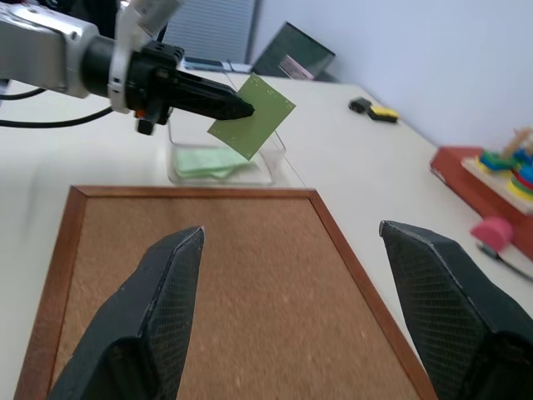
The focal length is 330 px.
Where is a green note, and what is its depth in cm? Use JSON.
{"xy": [245, 135], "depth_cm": 33.2}
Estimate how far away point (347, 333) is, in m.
0.286
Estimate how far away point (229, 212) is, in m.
0.375
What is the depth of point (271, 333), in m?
0.268
